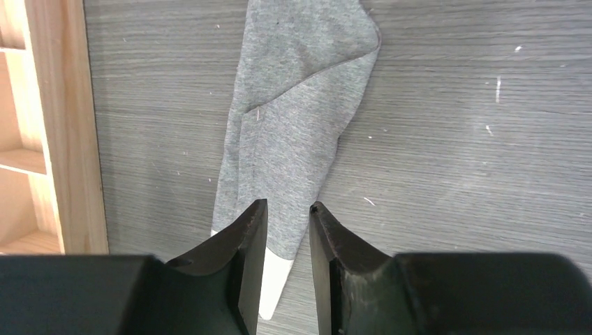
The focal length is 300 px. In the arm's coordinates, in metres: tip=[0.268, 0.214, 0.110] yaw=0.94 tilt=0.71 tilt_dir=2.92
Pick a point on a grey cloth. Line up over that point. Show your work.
Grey cloth: at (311, 40)
Where the gripper would land: (328, 166)
Offset right in the image ≈ -0.015 m
Offset up in the image ≈ 0.095 m
Image right, in the arm's axes = (cos(yaw), sin(yaw)) = (cos(0.94), sin(0.94)) = (0.590, 0.808)
Image up, in the arm's axes = (-sin(yaw), cos(yaw)) = (-0.808, 0.590)
Move = offset right × image right + offset up × image up = -0.015 × (0.590, 0.808) + 0.095 × (-0.808, 0.590) = (-0.086, 0.044) m
Goal = tip + move = (0.268, 0.214) + (-0.086, 0.044) = (0.182, 0.258) m
Distance to move = √((-0.086)² + 0.044²) = 0.097 m
Lined up before the move (within 0.02 m)? 0.097 ≥ 0.02, so no
